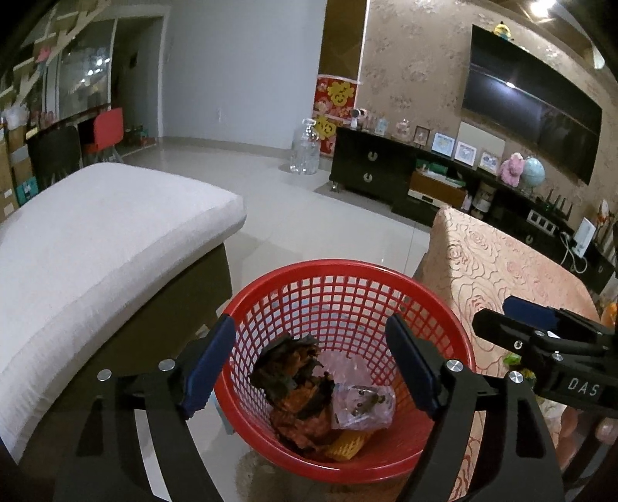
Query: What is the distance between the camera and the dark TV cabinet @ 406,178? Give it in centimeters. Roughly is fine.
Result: Depth: 130 centimeters.
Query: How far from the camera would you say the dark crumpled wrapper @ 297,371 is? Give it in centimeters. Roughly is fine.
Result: It's 20 centimeters away.
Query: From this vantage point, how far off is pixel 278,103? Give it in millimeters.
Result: The depth is 1815 millimeters.
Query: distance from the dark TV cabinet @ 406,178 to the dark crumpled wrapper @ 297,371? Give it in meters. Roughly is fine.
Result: Somewhere around 1.37 meters.
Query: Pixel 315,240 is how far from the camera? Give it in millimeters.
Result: About 1108 millimeters.
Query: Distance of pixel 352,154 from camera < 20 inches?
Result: No
